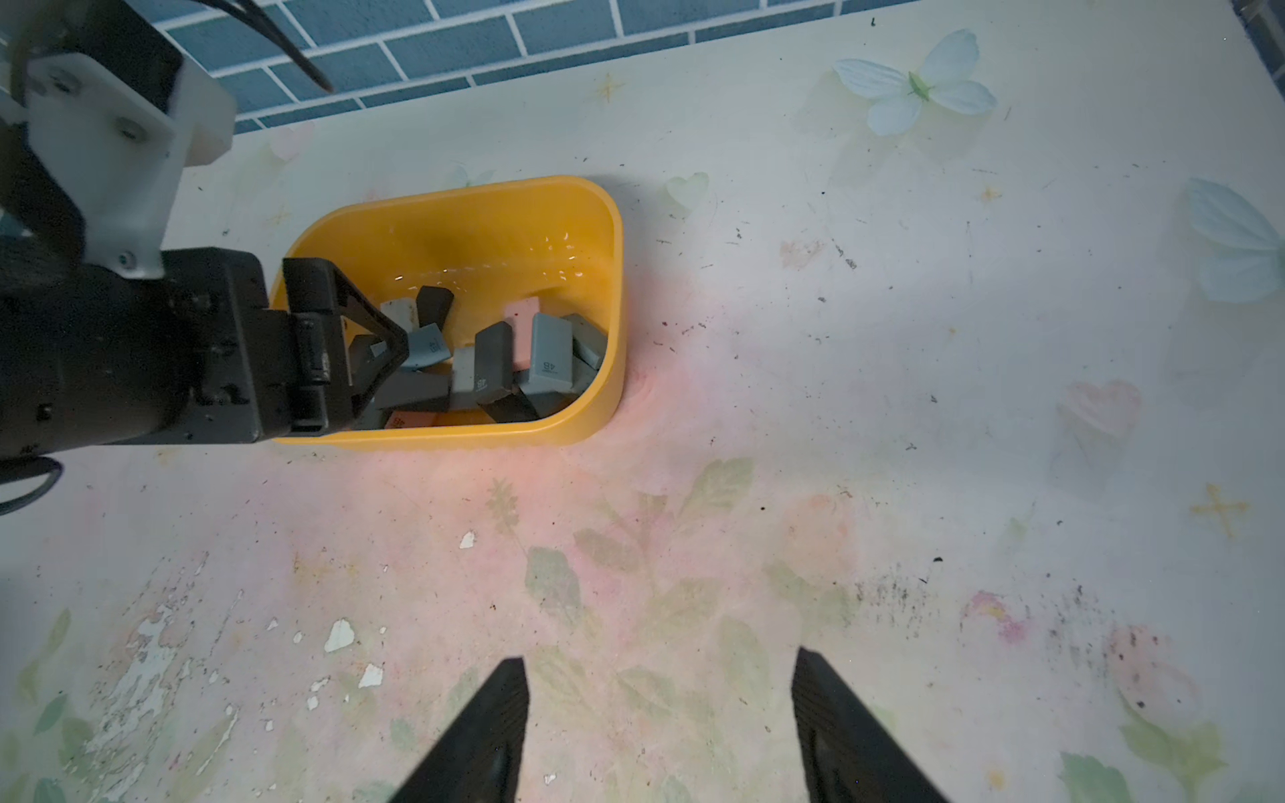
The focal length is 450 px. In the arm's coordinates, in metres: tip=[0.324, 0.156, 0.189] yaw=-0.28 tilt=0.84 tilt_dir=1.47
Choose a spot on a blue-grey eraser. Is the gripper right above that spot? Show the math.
Blue-grey eraser: pixel (551, 330)
Going straight down, the gripper lands at: (710, 626)
Offset right in the picture ≈ -0.091 m
Offset up in the picture ≈ 0.161 m
Picture right, in the arm's axes = (cos(yaw), sin(yaw)) = (cos(-0.28), sin(-0.28)) = (0.961, -0.276)
Picture up, in the arm's axes = (-sin(yaw), cos(yaw)) = (0.276, 0.961)
Move = offset right × picture right + offset up × picture up = -0.091 × (0.961, -0.276) + 0.161 × (0.276, 0.961) = (-0.043, 0.180) m
New position = tip + move = (0.324, 0.156) + (-0.043, 0.180) = (0.281, 0.336) m
Length of the move = √((-0.043)² + 0.180²) = 0.185 m
Lined up (within 0.02 m)? 0.185 ≥ 0.02, so no
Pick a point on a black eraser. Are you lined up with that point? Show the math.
Black eraser: pixel (492, 344)
Going straight down, the gripper lands at: (710, 626)
Offset right in the picture ≈ -0.126 m
Offset up in the picture ≈ 0.152 m
Picture right, in the arm's axes = (cos(yaw), sin(yaw)) = (cos(-0.28), sin(-0.28)) = (0.961, -0.276)
Picture up, in the arm's axes = (-sin(yaw), cos(yaw)) = (0.276, 0.961)
Move = offset right × picture right + offset up × picture up = -0.126 × (0.961, -0.276) + 0.152 × (0.276, 0.961) = (-0.079, 0.181) m
New position = tip + move = (0.324, 0.156) + (-0.079, 0.181) = (0.245, 0.337) m
Length of the move = √((-0.079)² + 0.181²) = 0.197 m
Lined up (within 0.02 m)? 0.197 ≥ 0.02, so no
